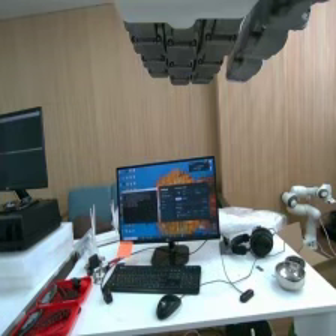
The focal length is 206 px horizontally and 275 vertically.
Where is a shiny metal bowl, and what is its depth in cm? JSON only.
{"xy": [290, 276], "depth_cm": 80.8}
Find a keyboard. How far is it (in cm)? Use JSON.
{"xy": [153, 278], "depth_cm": 95.7}
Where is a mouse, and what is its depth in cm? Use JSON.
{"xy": [168, 306], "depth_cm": 76.8}
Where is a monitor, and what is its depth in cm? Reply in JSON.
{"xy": [168, 203], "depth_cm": 110.0}
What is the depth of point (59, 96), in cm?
273.2
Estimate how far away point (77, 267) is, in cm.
113.4
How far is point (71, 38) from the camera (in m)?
2.686
